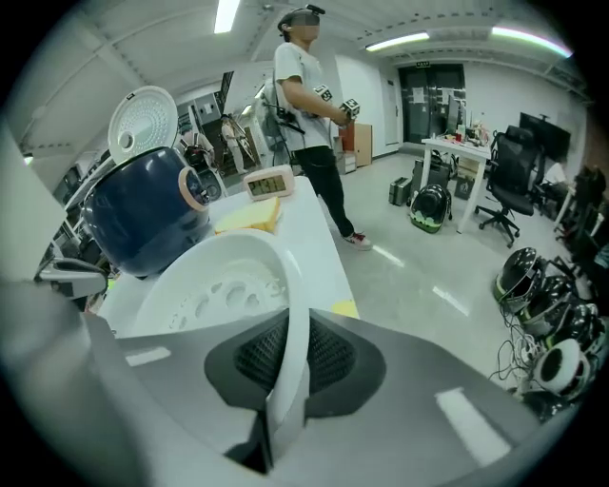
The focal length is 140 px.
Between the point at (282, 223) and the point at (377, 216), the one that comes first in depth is the point at (282, 223).
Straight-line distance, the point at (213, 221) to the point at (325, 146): 0.694 metres.
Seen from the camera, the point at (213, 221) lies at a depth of 0.365 metres.
